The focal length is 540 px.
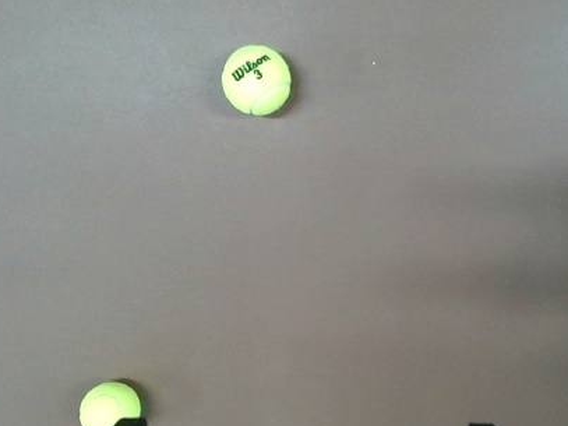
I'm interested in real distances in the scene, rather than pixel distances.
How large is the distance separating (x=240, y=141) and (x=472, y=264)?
297 millimetres

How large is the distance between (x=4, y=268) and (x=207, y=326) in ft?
0.802

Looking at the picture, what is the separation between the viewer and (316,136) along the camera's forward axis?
598 mm

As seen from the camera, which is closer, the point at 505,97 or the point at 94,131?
the point at 505,97

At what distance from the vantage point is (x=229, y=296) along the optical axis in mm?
642

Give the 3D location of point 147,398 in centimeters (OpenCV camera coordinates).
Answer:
(-16.9, 23.1, 67.7)

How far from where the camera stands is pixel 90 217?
642mm

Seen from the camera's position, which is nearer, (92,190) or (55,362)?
(92,190)

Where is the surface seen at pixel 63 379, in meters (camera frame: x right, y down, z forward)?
(-0.270, 0.206, 0.684)

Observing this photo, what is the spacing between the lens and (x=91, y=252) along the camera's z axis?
0.649 metres

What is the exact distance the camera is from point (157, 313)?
65.5 centimetres

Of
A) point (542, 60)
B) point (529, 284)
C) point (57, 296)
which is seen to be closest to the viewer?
point (542, 60)

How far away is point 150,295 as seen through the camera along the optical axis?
0.652 m

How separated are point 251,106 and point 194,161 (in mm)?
105

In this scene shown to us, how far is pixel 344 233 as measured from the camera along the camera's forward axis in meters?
0.614

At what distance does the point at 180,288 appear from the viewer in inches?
25.44

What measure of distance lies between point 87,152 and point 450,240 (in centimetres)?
41.8

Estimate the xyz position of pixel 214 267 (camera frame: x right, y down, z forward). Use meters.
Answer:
(-0.080, 0.064, 0.637)

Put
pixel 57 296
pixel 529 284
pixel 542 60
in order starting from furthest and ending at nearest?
pixel 57 296, pixel 529 284, pixel 542 60

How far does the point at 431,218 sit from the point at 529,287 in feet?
0.471

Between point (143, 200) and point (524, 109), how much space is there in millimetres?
433

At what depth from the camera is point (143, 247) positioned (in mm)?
642
